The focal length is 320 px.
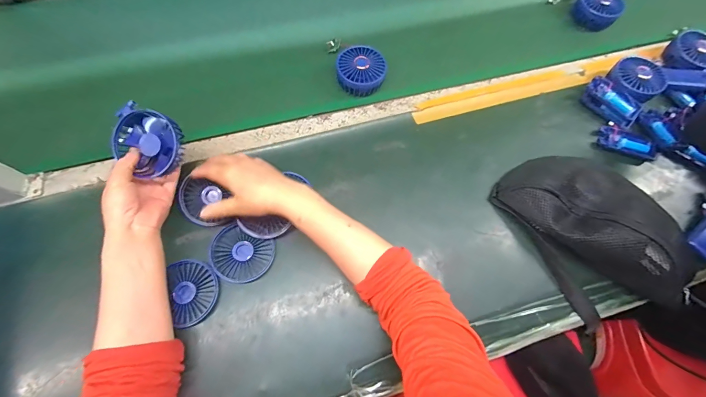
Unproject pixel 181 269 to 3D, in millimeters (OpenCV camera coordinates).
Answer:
(-242, 100, 452)

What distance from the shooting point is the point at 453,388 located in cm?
25.4

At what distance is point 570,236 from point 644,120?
1.015 ft

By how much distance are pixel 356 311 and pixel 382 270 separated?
99 mm

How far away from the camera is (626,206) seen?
0.45 metres

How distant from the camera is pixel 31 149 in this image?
538 millimetres

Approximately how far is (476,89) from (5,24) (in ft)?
3.00

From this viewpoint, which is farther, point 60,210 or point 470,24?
point 470,24

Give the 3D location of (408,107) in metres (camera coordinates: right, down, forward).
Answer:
(0.099, -0.161, 0.569)

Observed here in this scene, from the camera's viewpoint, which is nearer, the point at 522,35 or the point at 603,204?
the point at 603,204

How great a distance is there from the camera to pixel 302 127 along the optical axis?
1.790ft

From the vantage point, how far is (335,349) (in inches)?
17.13

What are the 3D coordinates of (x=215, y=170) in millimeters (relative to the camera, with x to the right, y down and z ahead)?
(-183, -37, 426)

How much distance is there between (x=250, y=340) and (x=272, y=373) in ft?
0.17

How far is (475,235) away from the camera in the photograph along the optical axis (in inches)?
20.16

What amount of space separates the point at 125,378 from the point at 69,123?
455 mm

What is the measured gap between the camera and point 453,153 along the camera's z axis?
1.763 ft

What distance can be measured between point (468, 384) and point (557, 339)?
514 millimetres

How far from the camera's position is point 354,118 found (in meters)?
0.56

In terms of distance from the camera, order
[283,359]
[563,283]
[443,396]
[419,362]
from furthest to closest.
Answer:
1. [563,283]
2. [283,359]
3. [419,362]
4. [443,396]

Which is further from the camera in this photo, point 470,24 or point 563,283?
point 470,24

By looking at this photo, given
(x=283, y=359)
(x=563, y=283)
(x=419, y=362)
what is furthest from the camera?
(x=563, y=283)

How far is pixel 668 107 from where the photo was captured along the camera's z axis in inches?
22.28
